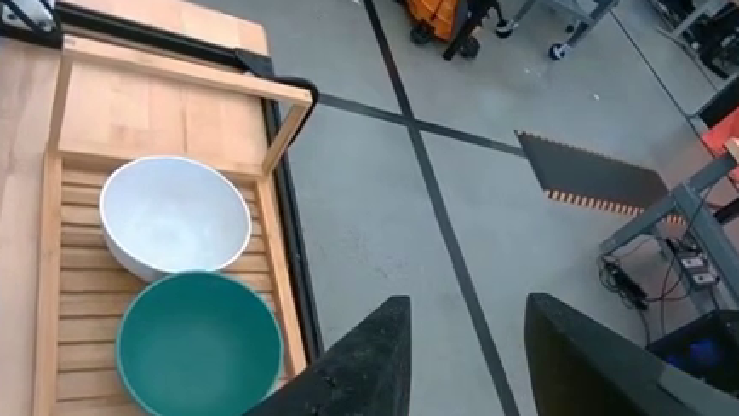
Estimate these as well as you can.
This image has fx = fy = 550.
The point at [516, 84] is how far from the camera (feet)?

11

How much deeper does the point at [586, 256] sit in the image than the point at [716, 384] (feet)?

2

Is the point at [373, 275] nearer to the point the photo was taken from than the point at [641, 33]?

yep

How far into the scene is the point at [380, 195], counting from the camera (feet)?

7

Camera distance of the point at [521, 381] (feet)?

6

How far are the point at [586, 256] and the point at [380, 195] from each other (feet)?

4

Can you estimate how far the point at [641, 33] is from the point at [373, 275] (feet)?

17

